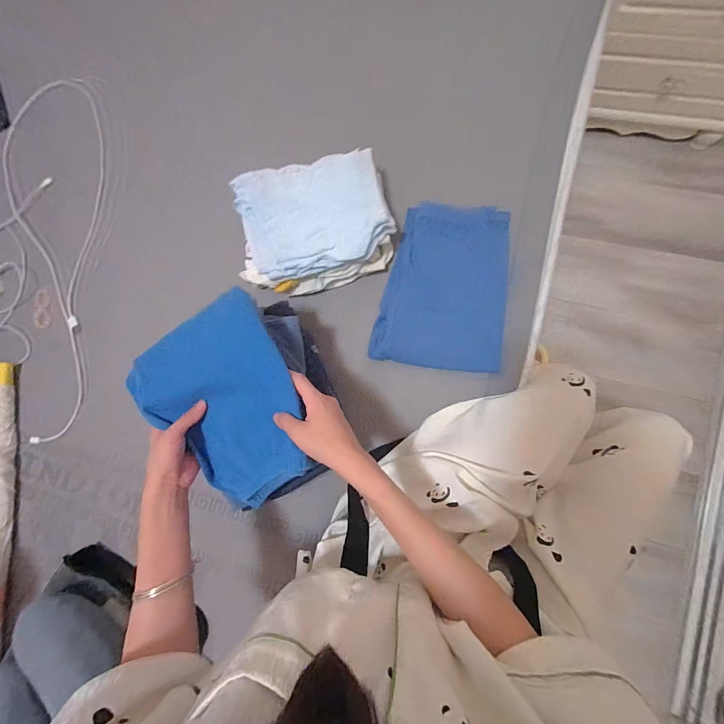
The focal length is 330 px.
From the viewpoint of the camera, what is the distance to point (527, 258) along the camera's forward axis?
543 mm

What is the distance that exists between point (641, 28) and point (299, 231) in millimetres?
902

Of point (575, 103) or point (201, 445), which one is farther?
point (575, 103)

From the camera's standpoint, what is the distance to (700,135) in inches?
35.92

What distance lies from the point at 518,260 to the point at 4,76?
117.6cm

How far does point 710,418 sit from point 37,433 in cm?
158.8

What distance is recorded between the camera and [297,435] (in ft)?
1.156

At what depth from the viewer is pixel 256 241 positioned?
55.3cm

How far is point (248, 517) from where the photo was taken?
563mm

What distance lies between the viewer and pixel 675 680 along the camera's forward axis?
0.826 meters

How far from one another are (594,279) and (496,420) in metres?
0.854

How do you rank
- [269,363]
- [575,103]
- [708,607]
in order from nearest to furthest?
[269,363] < [575,103] < [708,607]

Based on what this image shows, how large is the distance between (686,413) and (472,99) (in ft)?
3.283

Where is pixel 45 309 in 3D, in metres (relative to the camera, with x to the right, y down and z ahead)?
(-0.621, -0.103, 0.649)

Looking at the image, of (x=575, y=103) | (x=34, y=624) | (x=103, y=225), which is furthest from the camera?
(x=103, y=225)

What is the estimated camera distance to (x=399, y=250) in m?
0.563

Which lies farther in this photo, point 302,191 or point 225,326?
point 302,191

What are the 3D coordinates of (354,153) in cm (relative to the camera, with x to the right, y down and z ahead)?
(-1.1, -33.2, 52.8)

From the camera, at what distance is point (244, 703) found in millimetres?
213

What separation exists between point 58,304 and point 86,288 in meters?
0.070

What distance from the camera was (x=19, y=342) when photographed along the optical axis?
0.639 metres

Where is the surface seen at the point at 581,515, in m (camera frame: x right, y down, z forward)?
(0.295, 0.206, 0.446)

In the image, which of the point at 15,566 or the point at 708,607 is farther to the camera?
the point at 708,607
